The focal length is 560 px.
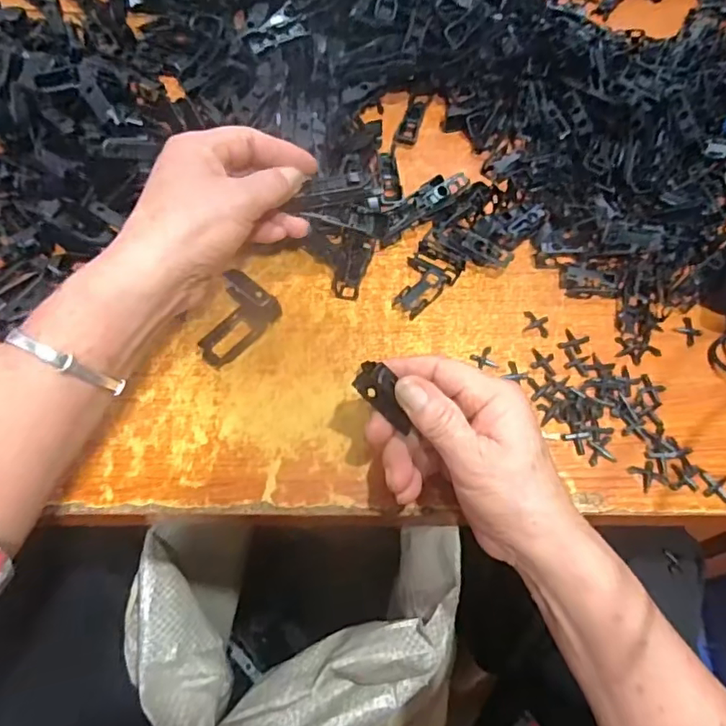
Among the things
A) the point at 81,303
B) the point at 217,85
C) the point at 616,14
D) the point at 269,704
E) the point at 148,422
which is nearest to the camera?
the point at 81,303

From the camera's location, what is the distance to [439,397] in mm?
299

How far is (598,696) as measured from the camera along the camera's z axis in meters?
0.294

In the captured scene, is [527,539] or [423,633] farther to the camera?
[423,633]

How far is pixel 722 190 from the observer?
0.447m

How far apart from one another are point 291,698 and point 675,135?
20.60 inches

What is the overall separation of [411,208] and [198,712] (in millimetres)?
400

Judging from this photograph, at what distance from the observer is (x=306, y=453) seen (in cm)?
35.5

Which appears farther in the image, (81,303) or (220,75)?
(220,75)

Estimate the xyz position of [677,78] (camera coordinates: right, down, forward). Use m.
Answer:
(0.275, -0.248, 0.462)

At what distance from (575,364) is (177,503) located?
0.275m

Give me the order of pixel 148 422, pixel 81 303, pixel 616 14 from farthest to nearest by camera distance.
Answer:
1. pixel 616 14
2. pixel 148 422
3. pixel 81 303

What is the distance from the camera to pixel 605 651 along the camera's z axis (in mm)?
280

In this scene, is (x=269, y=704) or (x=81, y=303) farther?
(x=269, y=704)

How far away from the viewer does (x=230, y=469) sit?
350mm

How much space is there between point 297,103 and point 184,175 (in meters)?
0.199

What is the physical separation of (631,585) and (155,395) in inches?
11.78

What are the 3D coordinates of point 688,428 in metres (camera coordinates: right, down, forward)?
(0.219, 0.043, 0.365)

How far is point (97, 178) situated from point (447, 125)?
0.301 meters

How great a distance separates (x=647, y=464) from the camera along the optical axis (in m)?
0.353

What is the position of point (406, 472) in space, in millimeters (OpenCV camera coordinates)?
(25, 59, 310)

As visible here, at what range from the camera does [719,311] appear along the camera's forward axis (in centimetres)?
40.5

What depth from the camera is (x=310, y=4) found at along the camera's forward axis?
0.514 m
